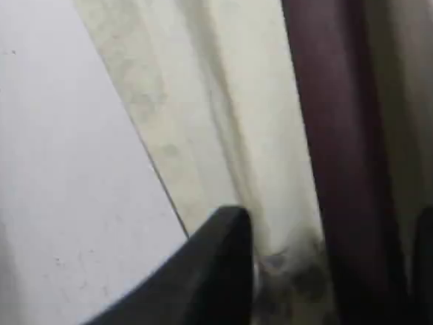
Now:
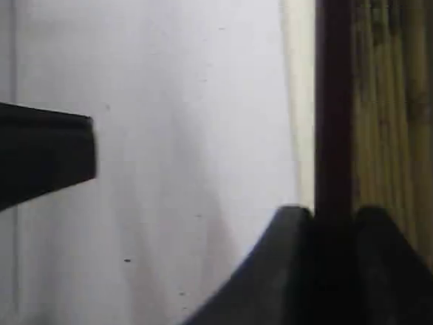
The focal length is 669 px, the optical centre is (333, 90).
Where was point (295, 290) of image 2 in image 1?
on the gripper
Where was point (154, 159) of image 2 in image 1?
out of view
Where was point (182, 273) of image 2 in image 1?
out of view
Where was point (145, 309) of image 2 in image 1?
out of view
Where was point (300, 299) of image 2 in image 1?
on the gripper
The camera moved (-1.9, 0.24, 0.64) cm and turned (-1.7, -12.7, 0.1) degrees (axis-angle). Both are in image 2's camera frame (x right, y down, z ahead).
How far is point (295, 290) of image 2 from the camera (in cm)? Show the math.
Match in image 1: it moves with the camera, so can't triangulate
Depth by eye ≈ 9.3 cm
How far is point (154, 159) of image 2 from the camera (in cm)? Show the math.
Match in image 1: out of view, so can't triangulate
Depth by eye ≈ 35.9 cm
